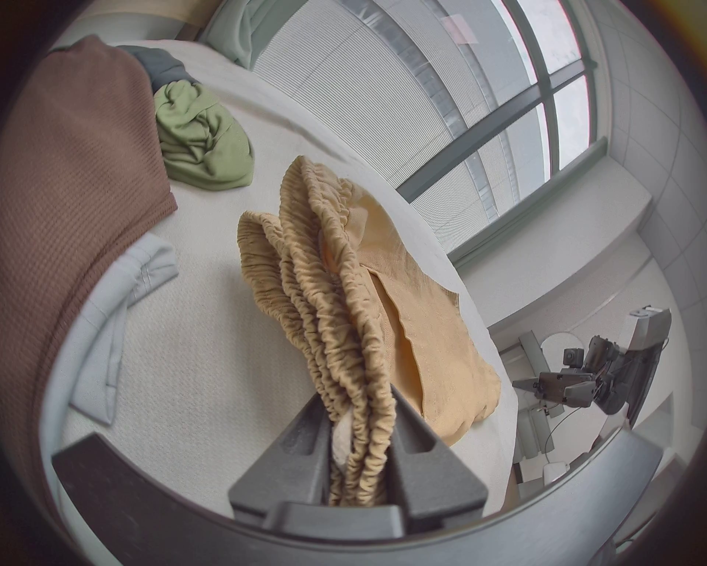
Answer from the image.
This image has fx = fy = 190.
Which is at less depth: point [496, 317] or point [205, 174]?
Point [205, 174]
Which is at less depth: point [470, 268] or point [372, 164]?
Point [372, 164]
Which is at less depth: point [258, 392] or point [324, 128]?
Point [258, 392]
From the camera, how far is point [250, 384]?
Around 0.080 m
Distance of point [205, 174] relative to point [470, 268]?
Around 2.266 m
